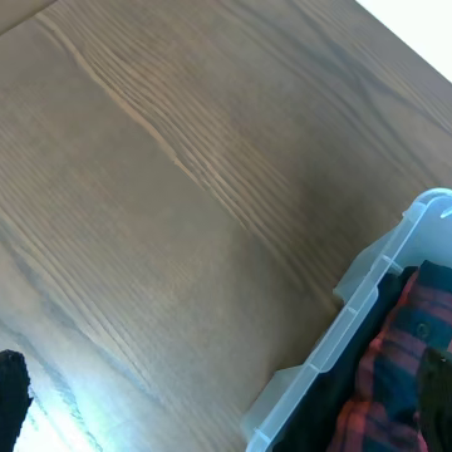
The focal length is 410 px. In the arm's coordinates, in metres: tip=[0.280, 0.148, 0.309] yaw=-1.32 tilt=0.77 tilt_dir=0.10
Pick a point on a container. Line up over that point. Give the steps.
Container: at (445, 232)
Going straight down, the gripper lands at: (163, 358)
Offset right in the image ≈ 0.243 m
Offset up in the image ≈ 0.109 m
Image right, in the arm's axes = (cos(yaw), sin(yaw)) = (cos(-1.32), sin(-1.32)) = (0.248, -0.969)
Image up, in the arm's axes = (-sin(yaw), cos(yaw)) = (0.969, 0.248)
Move = offset right · image right + offset up · image up = 0.243 · (0.248, -0.969) + 0.109 · (0.969, 0.248) = (0.166, -0.208) m
Goal = tip + move = (0.280, 0.148) + (0.166, -0.208) = (0.446, -0.060) m
Length of the move = √(0.166² + (-0.208)²) = 0.266 m
Already lined up (within 0.02 m)? 0.266 ≥ 0.02, so no
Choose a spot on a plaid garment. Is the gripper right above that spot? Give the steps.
Plaid garment: at (448, 318)
Going straight down, the gripper lands at: (163, 358)
Offset right in the image ≈ 0.237 m
Offset up in the image ≈ 0.034 m
Image right, in the arm's axes = (cos(yaw), sin(yaw)) = (cos(-1.32), sin(-1.32)) = (0.248, -0.969)
Image up, in the arm's axes = (-sin(yaw), cos(yaw)) = (0.969, 0.248)
Move = offset right · image right + offset up · image up = 0.237 · (0.248, -0.969) + 0.034 · (0.969, 0.248) = (0.092, -0.221) m
Goal = tip + move = (0.280, 0.148) + (0.092, -0.221) = (0.372, -0.073) m
Length of the move = √(0.092² + (-0.221)²) = 0.239 m
Lined up (within 0.02 m)? 0.239 ≥ 0.02, so no
